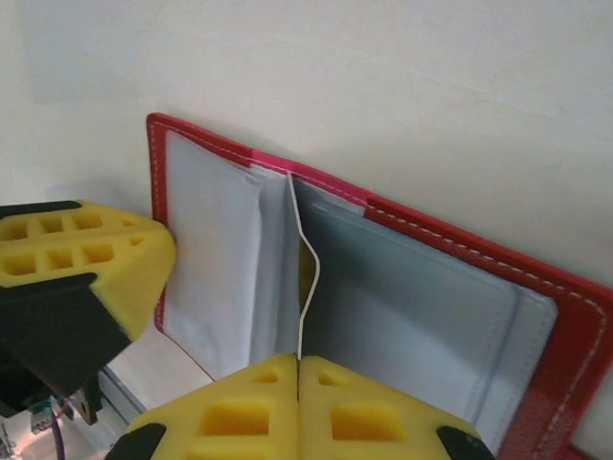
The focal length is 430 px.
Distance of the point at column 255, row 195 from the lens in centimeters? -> 13.5 cm
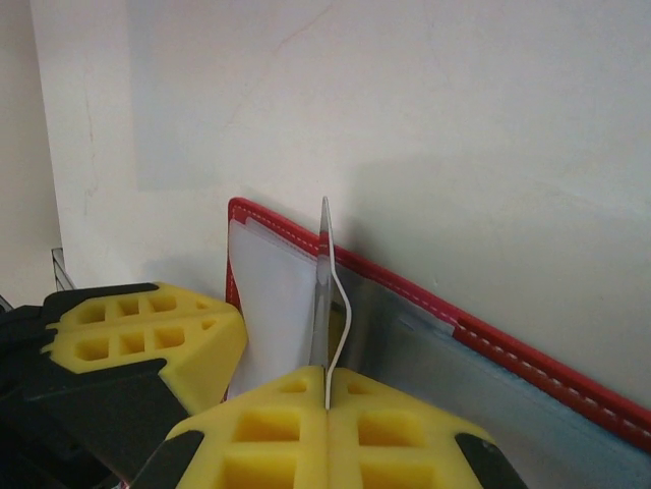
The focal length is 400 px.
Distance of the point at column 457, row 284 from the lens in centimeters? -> 9.5 cm
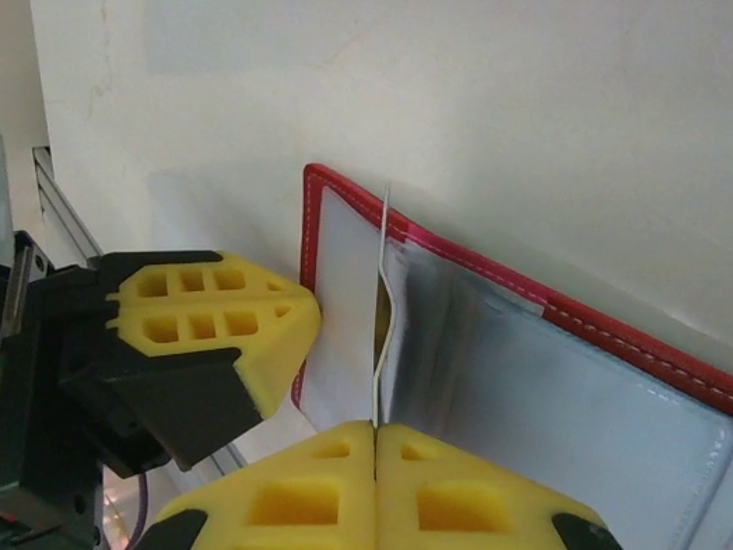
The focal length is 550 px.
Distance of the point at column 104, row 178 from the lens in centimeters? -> 40.4 cm
